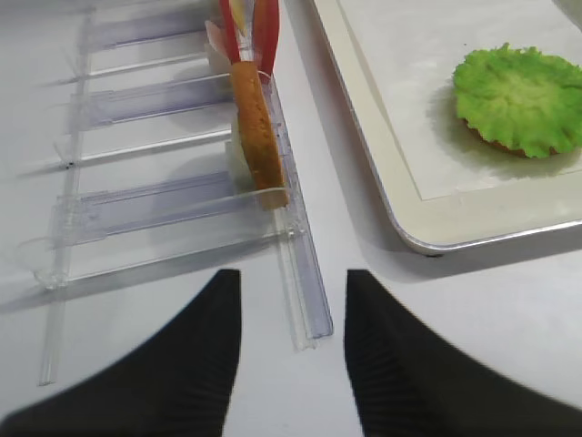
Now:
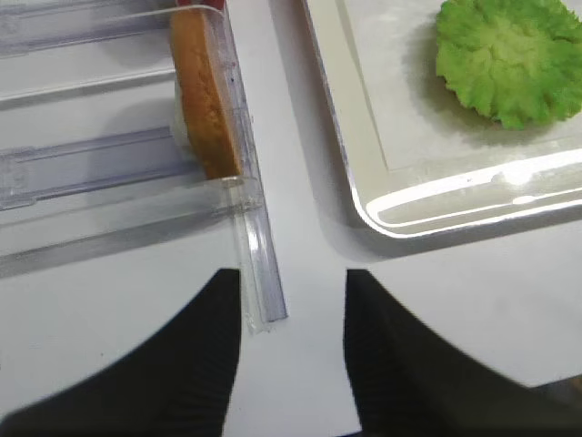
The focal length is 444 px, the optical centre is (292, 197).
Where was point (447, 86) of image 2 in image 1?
[469, 125]
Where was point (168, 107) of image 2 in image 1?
[223, 159]
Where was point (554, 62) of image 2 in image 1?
[566, 103]
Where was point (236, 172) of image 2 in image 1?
[282, 185]
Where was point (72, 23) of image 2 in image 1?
[149, 103]
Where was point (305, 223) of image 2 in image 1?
[346, 248]
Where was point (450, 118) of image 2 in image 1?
[477, 156]
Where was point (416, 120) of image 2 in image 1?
[444, 159]
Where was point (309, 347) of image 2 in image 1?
hidden
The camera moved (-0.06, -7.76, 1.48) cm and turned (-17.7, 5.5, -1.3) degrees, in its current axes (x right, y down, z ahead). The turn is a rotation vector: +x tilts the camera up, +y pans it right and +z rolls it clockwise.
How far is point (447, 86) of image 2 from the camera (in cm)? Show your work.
In image 1: (469, 125)
Lens distortion: small
With the camera's turn undone = (469, 125) rotated by (17.7, -5.5, 1.3) degrees = (440, -19)
Parallax in y = -19 - 86 = -105 px
Pixels from centre = -19 - 197 = -216 px
Depth = (focal length · move down - pixels from centre · move ahead) / parallax = (444 · (-7.76) - (-216) · 1.48) / (-105) = (-3445.44 - (-319.68)) / (-105) = -3125.76 / (-105) = 29.8 cm
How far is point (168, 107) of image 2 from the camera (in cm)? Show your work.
In image 1: (223, 159)
Lens distortion: small
With the camera's turn undone = (223, 159) rotated by (17.7, -5.5, 1.3) degrees = (173, 7)
Parallax in y = 7 - 107 = -100 px
Pixels from centre = 7 - 197 = -190 px
Depth = (focal length · move down - pixels from centre · move ahead) / parallax = (444 · (-7.76) - (-190) · 1.48) / (-100) = (-3445.44 - (-281.2)) / (-100) = -3164.24 / (-100) = 31.6 cm
